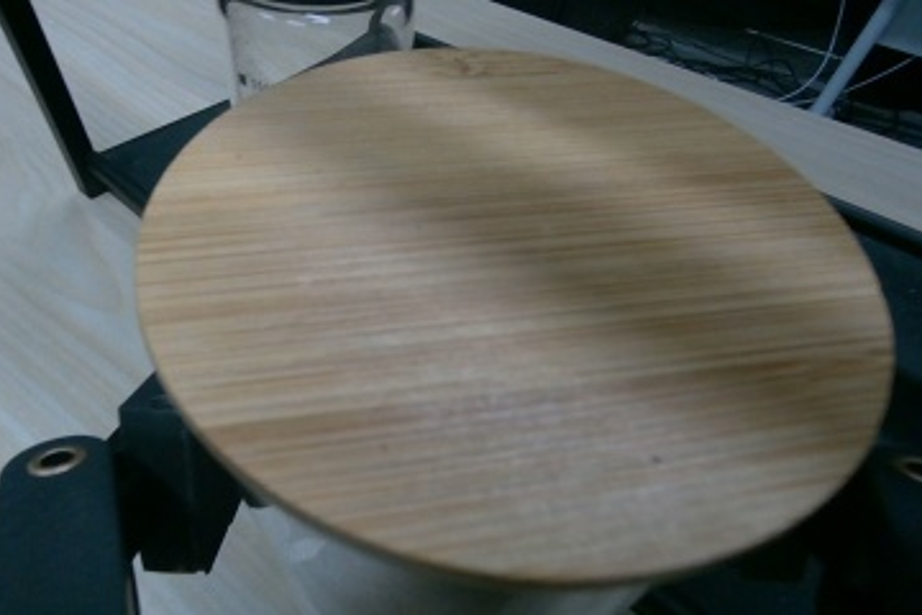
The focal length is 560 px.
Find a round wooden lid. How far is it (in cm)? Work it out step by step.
Pixel: (513, 308)
Endpoints: (141, 241), (889, 391)
Size in the image = √((889 - 141)² + (391 - 241)²) = 763 px
Actual size ≈ 8.9 cm
Distance from the camera = focal length · actual size / size in the image = 560 · 8.9 / 763 = 6.5 cm
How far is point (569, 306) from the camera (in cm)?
6.7
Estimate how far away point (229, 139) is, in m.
0.082
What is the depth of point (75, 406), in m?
0.172
